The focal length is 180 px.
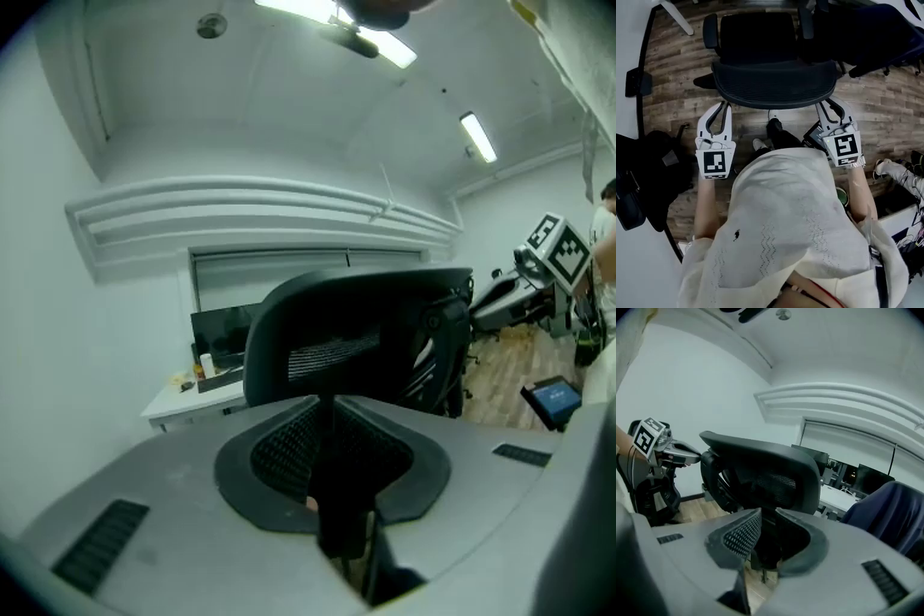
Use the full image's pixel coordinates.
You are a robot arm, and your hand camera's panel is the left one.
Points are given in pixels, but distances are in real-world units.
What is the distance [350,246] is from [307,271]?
670 millimetres

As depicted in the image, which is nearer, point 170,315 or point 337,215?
point 170,315

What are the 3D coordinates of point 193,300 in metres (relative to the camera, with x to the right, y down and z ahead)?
(-0.964, -0.064, 1.407)

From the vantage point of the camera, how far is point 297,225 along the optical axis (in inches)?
69.53

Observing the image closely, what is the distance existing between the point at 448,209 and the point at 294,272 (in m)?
3.35

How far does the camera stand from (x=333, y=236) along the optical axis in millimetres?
1960

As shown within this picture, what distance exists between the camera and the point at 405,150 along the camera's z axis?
1.93m

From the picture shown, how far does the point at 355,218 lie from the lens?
1948 millimetres

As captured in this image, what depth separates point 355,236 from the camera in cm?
210.2

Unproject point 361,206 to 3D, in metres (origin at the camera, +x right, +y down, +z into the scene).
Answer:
(0.538, -1.057, 1.679)

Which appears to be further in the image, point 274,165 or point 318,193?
point 274,165

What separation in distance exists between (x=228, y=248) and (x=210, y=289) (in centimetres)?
41.3

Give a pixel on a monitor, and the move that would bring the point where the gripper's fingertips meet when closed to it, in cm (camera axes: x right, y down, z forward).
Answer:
(219,330), offset (-67.0, 11.0, 116.9)

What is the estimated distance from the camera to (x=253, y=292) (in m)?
1.77

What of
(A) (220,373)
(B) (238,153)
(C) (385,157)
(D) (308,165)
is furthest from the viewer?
(C) (385,157)

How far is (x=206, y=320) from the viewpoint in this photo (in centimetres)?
124.4

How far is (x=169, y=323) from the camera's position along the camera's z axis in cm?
128.5

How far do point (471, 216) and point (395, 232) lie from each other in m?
1.86
